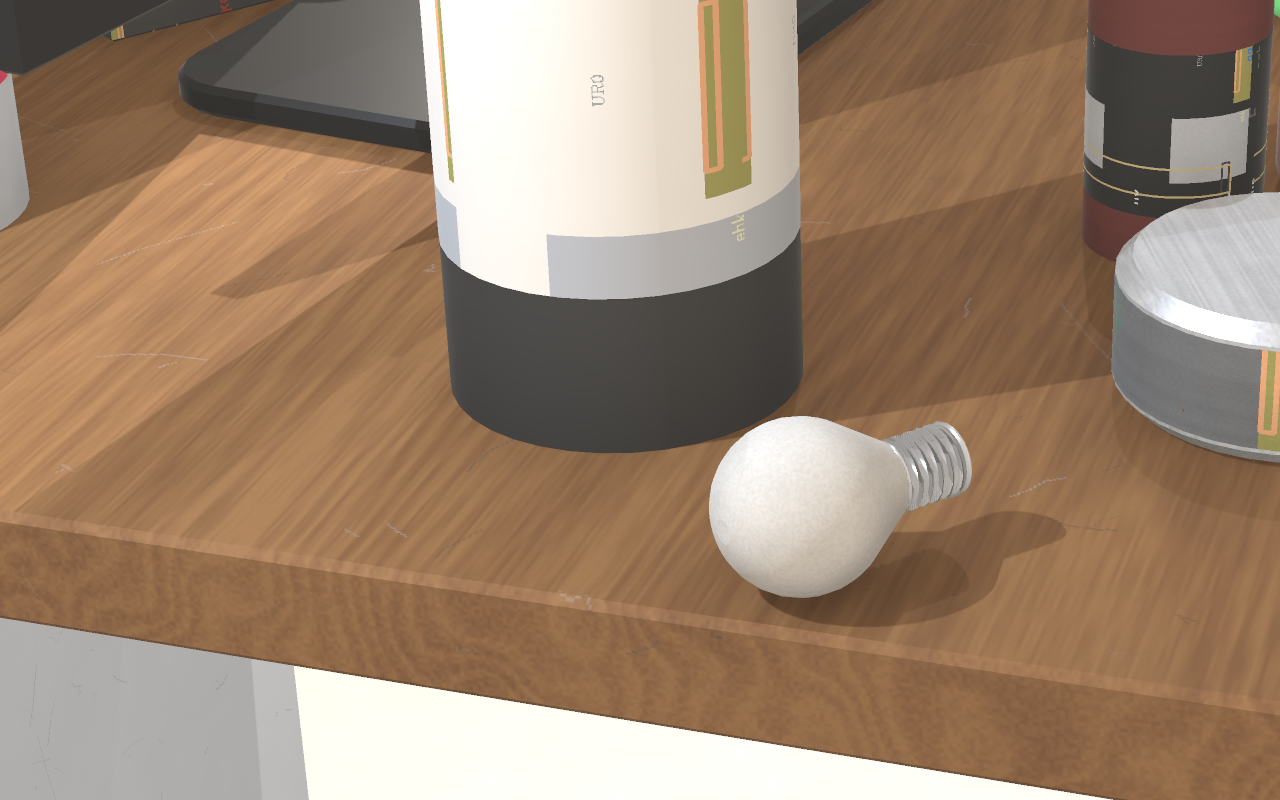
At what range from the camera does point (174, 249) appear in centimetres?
80.1

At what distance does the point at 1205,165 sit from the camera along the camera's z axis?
746 mm

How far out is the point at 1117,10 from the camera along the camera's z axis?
2.417 ft

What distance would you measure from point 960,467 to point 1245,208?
5.11 inches

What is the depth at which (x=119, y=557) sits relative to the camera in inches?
26.04

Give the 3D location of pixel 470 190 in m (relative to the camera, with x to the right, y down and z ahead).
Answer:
(-0.039, -0.048, 0.668)

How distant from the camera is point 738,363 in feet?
2.237

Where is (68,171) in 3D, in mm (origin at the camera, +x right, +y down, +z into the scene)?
(-169, -68, 856)

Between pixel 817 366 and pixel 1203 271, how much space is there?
3.93 inches

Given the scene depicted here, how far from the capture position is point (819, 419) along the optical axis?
61.2 cm

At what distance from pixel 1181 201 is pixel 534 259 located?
0.187 m

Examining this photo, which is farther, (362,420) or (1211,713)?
(362,420)

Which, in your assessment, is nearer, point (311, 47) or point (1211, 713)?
point (1211, 713)

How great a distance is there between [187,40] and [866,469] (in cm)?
42.4

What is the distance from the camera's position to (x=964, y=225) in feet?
2.600

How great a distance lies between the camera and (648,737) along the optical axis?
71.84 inches

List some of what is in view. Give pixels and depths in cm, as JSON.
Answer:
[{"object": "bulb", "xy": [825, 498], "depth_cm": 59.7}]

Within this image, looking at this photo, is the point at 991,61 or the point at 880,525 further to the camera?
the point at 991,61
